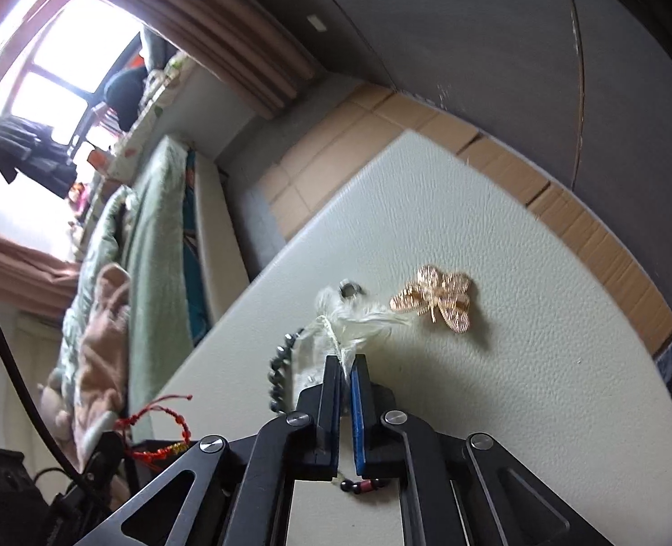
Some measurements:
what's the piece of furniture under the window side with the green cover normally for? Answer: sleeping or lying on
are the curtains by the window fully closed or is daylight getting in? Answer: not fully closed, daylight getting in
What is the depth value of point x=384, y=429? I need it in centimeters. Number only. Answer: 7.2
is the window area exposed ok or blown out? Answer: blown out, very bright
